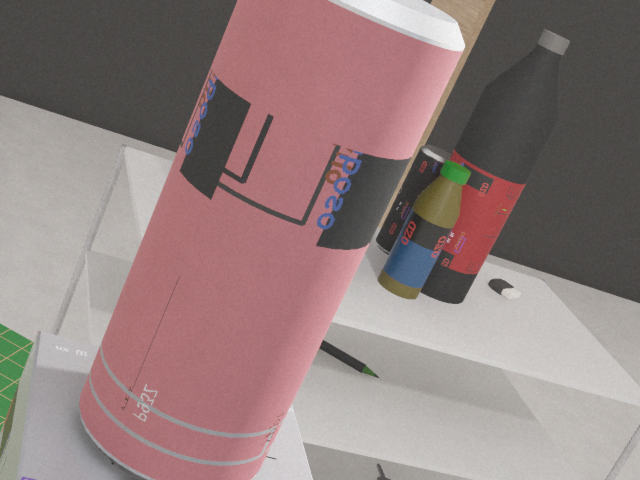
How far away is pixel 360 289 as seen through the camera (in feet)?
3.397

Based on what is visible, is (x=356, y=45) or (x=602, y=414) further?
(x=602, y=414)

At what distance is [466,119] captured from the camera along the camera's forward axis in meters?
3.689

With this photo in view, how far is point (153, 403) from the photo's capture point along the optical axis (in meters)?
0.240

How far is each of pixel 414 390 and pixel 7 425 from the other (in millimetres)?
943

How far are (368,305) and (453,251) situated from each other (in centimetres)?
13.7

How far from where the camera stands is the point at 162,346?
0.236 m

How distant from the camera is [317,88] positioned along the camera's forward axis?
0.694ft

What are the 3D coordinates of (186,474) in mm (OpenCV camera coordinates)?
(-33, 58, 246)

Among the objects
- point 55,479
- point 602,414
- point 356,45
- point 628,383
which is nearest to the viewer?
point 356,45

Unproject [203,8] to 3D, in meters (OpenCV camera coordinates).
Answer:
(-0.387, -0.770, 3.280)

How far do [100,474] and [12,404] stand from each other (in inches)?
2.58

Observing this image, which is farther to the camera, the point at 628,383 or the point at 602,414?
the point at 602,414

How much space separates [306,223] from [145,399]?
6.1 centimetres

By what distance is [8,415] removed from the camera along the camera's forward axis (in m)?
0.300

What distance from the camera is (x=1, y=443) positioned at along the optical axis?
0.964ft

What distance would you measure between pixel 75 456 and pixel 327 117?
0.109 m

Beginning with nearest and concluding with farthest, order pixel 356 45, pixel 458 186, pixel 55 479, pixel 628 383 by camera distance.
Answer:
pixel 356 45
pixel 55 479
pixel 458 186
pixel 628 383

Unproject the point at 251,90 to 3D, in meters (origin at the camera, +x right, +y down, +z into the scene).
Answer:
(-0.015, -0.033, 0.217)

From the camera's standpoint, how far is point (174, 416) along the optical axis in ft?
0.786

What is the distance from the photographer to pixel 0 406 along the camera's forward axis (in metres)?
0.547

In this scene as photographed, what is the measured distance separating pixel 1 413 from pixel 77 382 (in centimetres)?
28.9
